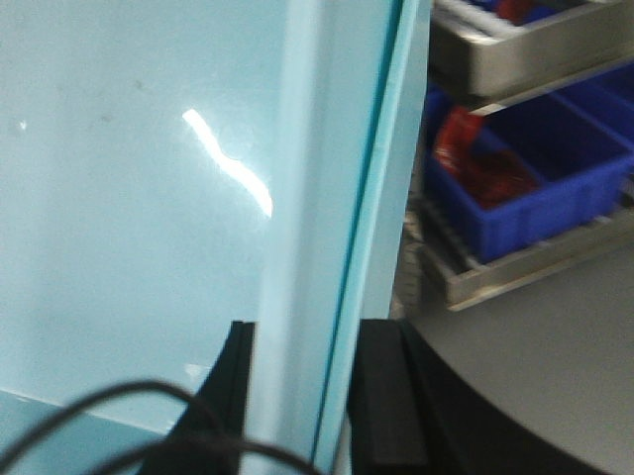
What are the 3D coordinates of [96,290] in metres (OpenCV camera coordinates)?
(-0.099, 0.031, 0.223)

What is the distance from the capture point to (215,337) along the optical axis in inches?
8.87

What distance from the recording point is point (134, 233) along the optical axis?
0.725 feet

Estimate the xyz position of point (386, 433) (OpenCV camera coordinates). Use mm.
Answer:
(12, 35, 81)

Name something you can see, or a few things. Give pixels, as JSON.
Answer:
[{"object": "steel tier", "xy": [515, 261]}]

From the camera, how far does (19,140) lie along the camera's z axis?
0.224 m

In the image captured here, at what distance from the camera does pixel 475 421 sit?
7.7cm

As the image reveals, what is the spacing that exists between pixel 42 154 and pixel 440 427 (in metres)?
0.214

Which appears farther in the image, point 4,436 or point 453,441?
point 4,436

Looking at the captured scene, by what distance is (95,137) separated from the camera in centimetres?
21.9

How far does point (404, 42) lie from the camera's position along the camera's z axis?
0.403 feet

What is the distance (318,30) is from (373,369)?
6.3 cm

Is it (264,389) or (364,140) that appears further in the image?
(364,140)

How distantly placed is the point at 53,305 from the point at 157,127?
0.096 m

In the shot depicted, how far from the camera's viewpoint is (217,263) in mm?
221

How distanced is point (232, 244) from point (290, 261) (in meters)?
0.140

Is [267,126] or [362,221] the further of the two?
[267,126]

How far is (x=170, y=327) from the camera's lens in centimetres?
22.8
